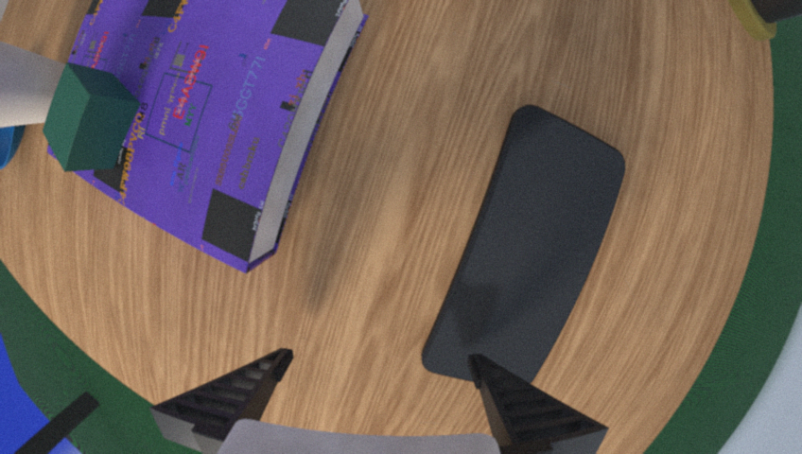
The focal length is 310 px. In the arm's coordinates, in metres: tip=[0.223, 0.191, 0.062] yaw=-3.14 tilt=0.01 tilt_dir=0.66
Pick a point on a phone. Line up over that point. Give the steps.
Phone: at (527, 247)
Going straight down, the gripper lands at: (381, 342)
Offset right in the image: about 0.070 m
Offset up in the image: about 0.055 m
Image right, in the arm's axes = (cos(yaw), sin(yaw)) = (cos(-3.14), sin(-3.14)) = (-1.000, -0.002)
Image up, in the arm's axes = (-sin(yaw), cos(yaw)) = (0.002, -1.000)
Move = offset right * image right + offset up * image up = 0.070 * (-1.000, -0.002) + 0.055 * (0.002, -1.000) = (-0.070, -0.055) m
Goal = tip + move = (0.223, 0.191) + (-0.070, -0.055) = (0.153, 0.136) m
Distance to move = sqrt((-0.070)^2 + (-0.055)^2) = 0.089 m
Lined up before moving (within 0.02 m)? 0.089 >= 0.02, so no
